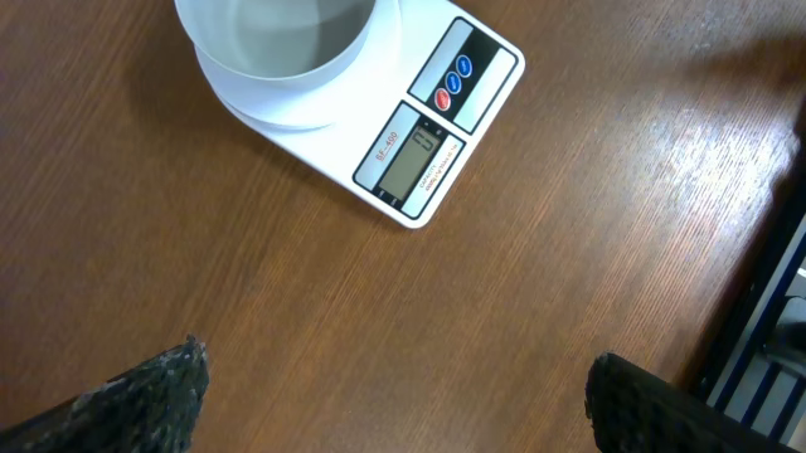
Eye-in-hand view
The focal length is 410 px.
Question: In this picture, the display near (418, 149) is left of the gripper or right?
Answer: right

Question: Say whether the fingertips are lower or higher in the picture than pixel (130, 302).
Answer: lower

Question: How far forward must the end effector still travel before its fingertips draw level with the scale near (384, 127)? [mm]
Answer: 220 mm

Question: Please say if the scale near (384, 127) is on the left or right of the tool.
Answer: left

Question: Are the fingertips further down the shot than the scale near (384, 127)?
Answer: yes

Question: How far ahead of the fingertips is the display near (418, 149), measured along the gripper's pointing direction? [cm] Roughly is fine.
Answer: 22 cm

